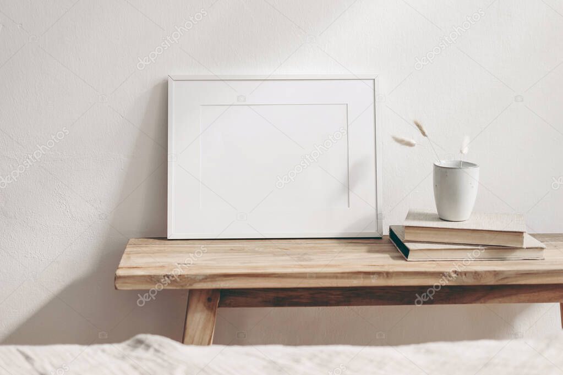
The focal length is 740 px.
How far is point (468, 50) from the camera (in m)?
1.458
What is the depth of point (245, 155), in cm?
144.5
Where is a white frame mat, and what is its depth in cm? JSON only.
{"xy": [274, 158], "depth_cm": 144.6}
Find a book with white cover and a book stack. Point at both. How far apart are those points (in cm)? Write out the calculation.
Book with white cover: at (462, 249), depth ≈ 129.2 cm
Book stack: at (464, 238), depth ≈ 129.7 cm
Offset in the image plane ≈ 2.0 cm
Depth offset = 129.7 − 129.2 = 0.5 cm
Straight-line distance = √(offset in the image plane² + depth offset²) = √(2.0² + 0.5²) = 2.1 cm
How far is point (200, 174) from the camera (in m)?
1.440
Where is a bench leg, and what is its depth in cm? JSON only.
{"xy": [200, 316], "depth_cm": 129.3}
